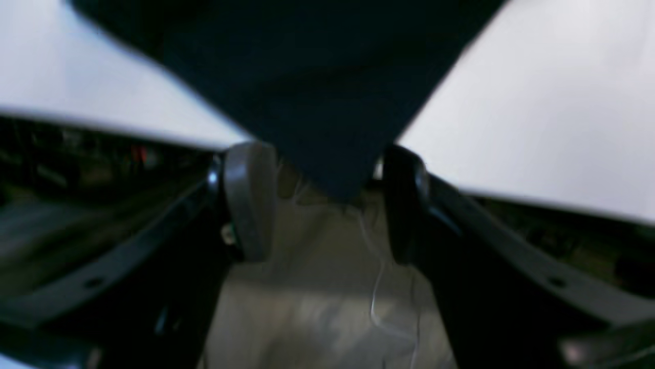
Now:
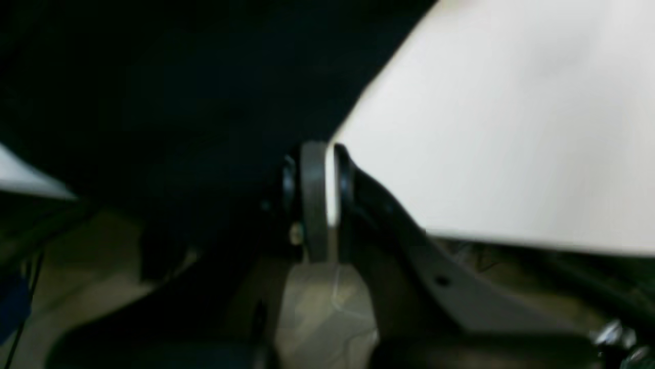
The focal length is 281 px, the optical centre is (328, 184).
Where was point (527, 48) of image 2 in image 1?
[607, 39]
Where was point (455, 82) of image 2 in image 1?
[547, 68]
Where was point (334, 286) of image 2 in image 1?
[372, 302]
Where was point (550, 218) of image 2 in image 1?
[632, 194]
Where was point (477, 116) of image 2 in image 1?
[566, 97]
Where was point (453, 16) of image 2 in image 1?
[546, 13]
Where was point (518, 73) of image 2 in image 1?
[601, 60]
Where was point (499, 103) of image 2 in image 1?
[585, 86]
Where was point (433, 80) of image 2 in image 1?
[529, 66]
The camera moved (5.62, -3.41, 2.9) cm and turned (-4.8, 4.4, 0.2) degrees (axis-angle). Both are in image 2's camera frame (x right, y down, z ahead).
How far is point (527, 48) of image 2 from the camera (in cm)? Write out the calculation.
Same point in image 1: (607, 39)
Lens distortion: too large to triangulate
Depth by eye ≈ 15.0 cm
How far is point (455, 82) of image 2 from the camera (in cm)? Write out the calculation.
Same point in image 1: (547, 68)
Lens distortion: small
With the camera's turn undone = (547, 68) rotated by (4.8, -4.4, -0.2) degrees = (521, 46)
Shift in x = 521 − 455 = 66 px
Pixels from centre = 521 − 328 = 193 px
Depth = (focal length × move right − pixels from centre × move ahead) ÷ shift = (281 × 5.62 − 193 × 2.9) ÷ 66 = (1579.22 − 559.7) ÷ 66 = 1019.52 ÷ 66 = 15.4 cm
